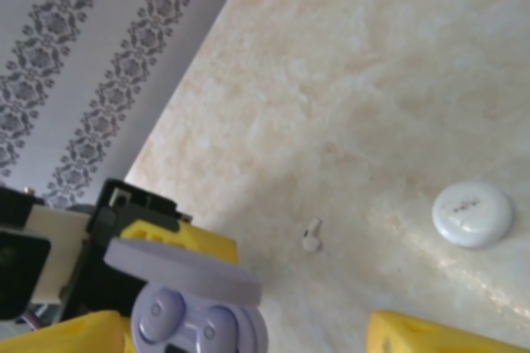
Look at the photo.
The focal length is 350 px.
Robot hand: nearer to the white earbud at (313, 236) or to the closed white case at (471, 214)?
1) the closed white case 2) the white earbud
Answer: 1) the closed white case
